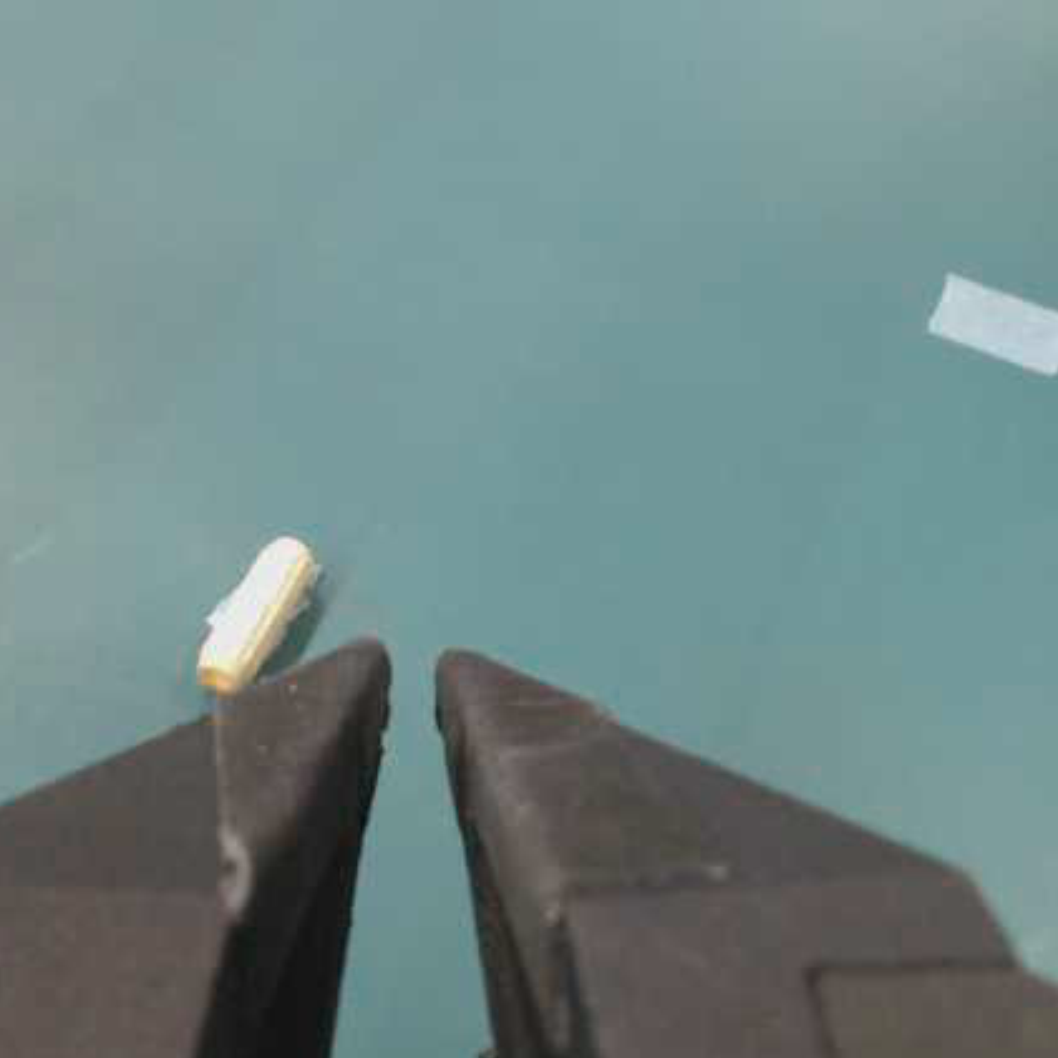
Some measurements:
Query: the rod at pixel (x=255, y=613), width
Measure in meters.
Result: Somewhere near 0.013 meters.
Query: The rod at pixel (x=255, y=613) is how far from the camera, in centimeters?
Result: 23.4 centimeters.
